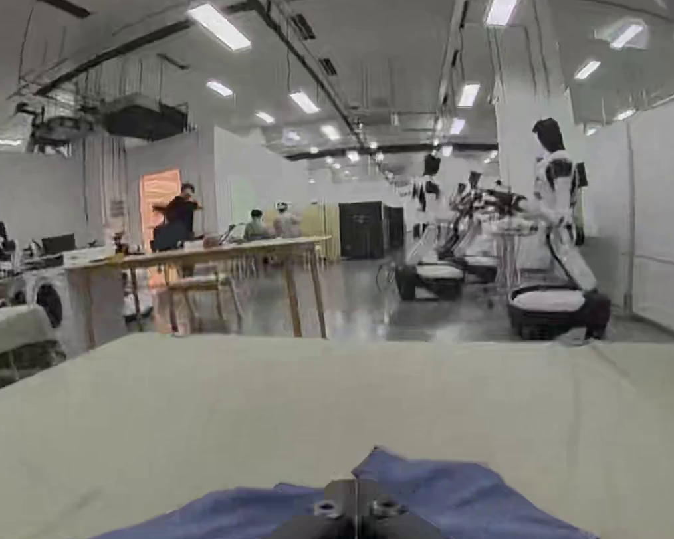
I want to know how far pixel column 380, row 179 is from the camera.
812.6 cm, roughly.
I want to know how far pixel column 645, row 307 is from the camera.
237.6 cm, roughly.
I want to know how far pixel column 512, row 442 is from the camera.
48.5 cm, roughly.
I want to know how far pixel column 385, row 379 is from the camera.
78.6 cm, roughly.
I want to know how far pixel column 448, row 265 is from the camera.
376.7 cm, roughly.
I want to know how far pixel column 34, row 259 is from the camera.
234.9 cm, roughly.
